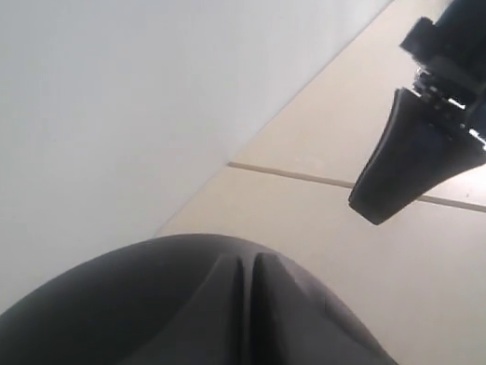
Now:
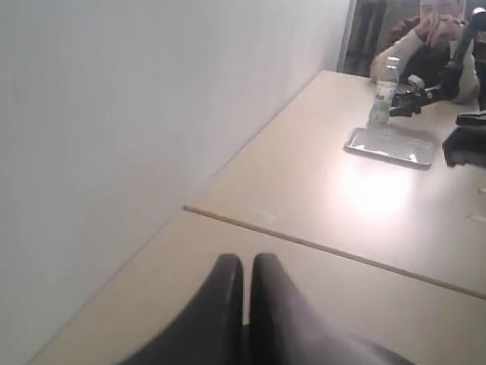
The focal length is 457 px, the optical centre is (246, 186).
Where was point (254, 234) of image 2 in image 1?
[299, 183]
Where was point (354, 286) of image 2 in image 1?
[411, 228]
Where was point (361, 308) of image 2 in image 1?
[418, 252]
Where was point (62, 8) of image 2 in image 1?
out of view
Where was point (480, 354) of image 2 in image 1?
out of view
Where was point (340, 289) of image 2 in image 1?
[393, 232]
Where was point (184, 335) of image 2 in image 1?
on the gripper
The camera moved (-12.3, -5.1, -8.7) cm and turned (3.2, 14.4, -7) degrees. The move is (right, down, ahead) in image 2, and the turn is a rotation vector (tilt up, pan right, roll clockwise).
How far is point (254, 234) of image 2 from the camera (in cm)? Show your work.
In image 1: (299, 183)
Lens distortion: small
Corrected for the turn = (299, 183) rotated by (-3.2, -14.4, 7) degrees = (182, 208)
Shift in x = 182 - 254 = -72 px
Pixels from centre = 182 - 246 = -64 px
Depth = (focal length * move right - pixels from centre * move ahead) / shift = (457 * (-12.3) - (-64) * (-8.7)) / (-72) = (-5621.1 - 556.8) / (-72) = -6177.9 / (-72) = 85.8 cm
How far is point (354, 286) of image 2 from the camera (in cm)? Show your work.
In image 1: (411, 228)
Lens distortion: small
Corrected for the turn = (411, 228) rotated by (-3.2, -14.4, 7) degrees = (283, 263)
Shift in x = 283 - 354 = -71 px
Pixels from centre = 283 - 246 = 37 px
Depth = (focal length * move right - pixels from centre * move ahead) / shift = (457 * (-12.3) - 37 * (-8.7)) / (-71) = (-5621.1 - (-321.9)) / (-71) = -5299.2 / (-71) = 74.6 cm
